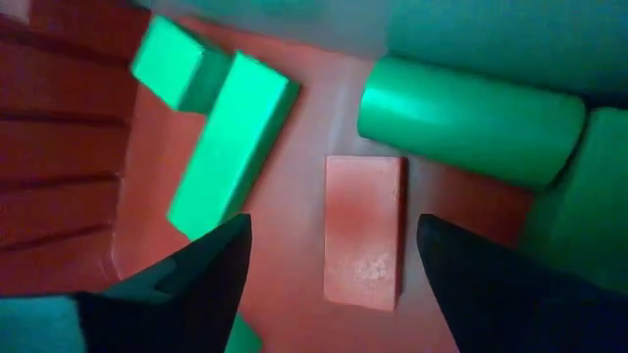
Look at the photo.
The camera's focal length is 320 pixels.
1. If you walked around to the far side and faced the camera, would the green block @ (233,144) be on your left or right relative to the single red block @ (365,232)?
right
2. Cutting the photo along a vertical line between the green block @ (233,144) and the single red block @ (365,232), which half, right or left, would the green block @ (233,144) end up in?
left
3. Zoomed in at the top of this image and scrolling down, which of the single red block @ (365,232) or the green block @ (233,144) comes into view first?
the green block
